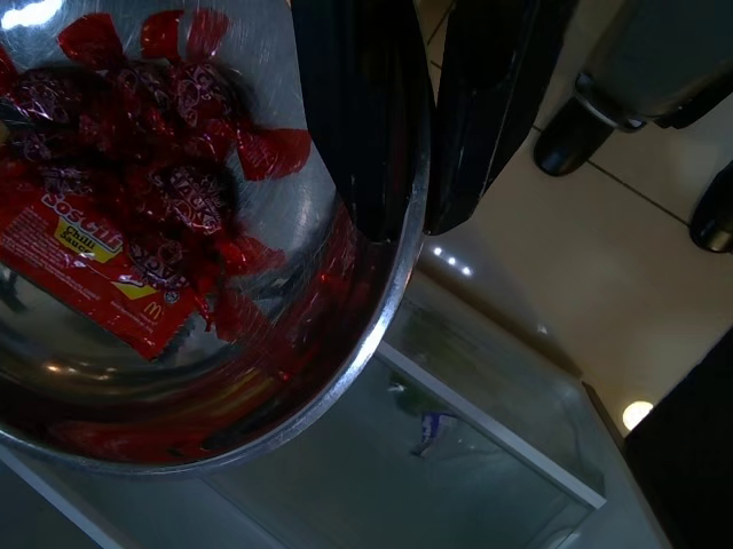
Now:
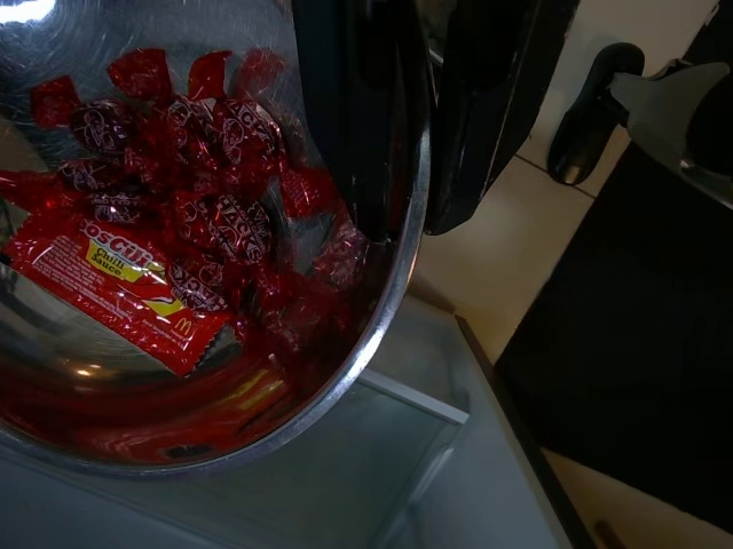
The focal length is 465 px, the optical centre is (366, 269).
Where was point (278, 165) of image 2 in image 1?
moved
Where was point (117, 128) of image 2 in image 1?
moved
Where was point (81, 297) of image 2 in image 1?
moved
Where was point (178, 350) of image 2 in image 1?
moved
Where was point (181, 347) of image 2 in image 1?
moved
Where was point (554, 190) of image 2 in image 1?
hidden
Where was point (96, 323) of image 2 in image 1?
moved
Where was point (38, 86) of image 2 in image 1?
out of view
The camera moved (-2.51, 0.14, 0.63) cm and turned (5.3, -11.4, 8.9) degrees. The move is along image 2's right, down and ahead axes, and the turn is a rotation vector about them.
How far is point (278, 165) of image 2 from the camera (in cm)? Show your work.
Match in image 1: it moved, so can't triangulate
Depth ≈ 14.5 cm
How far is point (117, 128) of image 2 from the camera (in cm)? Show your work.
Match in image 1: it moved, so can't triangulate
Depth ≈ 14.6 cm
